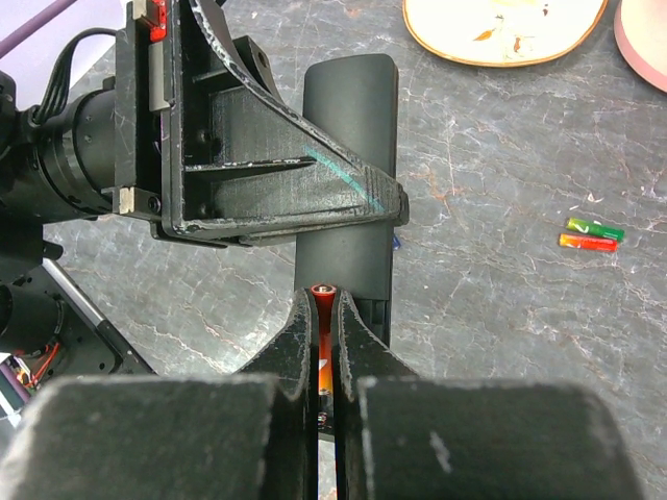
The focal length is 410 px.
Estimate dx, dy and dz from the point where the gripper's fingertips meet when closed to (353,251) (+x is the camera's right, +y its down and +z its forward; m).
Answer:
(0.010, -0.018, 0.003)

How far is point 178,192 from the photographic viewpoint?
150mm

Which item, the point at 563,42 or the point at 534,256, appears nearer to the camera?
the point at 534,256

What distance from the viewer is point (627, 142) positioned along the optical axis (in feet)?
1.196

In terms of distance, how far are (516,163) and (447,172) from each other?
2.48 inches

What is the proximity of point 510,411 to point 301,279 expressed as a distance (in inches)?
5.09

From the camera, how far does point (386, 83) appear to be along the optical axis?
6.06 inches

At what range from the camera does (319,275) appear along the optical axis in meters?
0.156

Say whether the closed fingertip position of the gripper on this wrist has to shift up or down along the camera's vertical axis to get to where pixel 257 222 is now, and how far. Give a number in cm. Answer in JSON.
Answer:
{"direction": "up", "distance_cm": 2.8}

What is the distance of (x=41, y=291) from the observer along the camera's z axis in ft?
1.395

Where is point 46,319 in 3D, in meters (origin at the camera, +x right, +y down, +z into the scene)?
(-0.277, 0.067, 0.391)

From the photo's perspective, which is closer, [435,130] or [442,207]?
[442,207]

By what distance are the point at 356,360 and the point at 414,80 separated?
40.7cm

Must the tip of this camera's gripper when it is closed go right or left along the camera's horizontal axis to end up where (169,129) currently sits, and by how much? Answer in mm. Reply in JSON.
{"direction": "left", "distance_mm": 59}

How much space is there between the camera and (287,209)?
154 millimetres

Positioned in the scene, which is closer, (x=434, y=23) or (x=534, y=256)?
(x=534, y=256)

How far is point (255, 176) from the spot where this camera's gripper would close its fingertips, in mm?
55

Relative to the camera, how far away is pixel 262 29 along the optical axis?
49.4 centimetres

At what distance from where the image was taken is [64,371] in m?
0.392

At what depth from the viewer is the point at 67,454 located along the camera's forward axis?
31 millimetres

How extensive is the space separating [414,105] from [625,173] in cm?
20.3

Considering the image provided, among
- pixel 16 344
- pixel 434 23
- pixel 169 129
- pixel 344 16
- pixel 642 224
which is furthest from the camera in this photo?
pixel 344 16

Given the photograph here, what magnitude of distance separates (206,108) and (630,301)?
1.135 ft

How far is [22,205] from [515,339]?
346 millimetres

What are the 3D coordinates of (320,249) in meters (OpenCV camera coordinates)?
(-0.004, 0.000, 0.156)

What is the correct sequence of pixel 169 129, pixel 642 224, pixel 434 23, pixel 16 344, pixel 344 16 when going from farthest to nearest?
pixel 344 16, pixel 434 23, pixel 16 344, pixel 642 224, pixel 169 129

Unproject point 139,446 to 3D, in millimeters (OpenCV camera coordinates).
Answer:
(-15, 15, 31)
